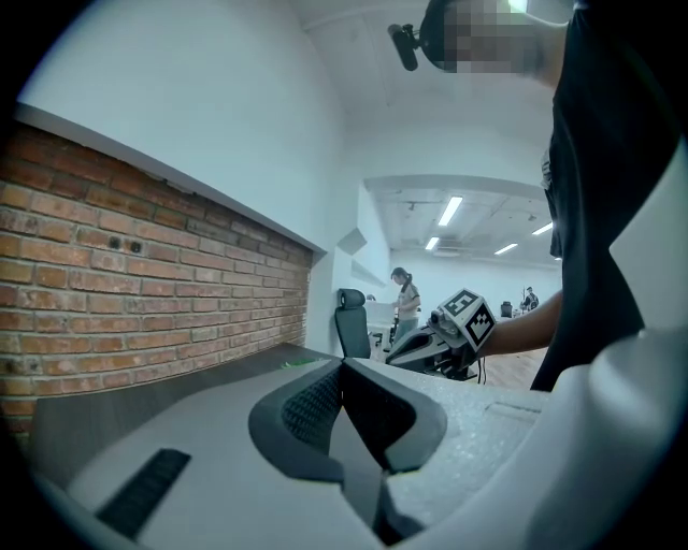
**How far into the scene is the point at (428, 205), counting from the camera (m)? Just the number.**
3.166

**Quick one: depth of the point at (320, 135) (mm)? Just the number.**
964

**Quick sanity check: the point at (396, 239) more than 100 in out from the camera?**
Yes.

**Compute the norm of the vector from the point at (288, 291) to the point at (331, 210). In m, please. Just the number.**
0.707

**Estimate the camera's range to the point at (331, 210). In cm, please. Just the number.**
122.5

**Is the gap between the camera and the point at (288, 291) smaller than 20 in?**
No.

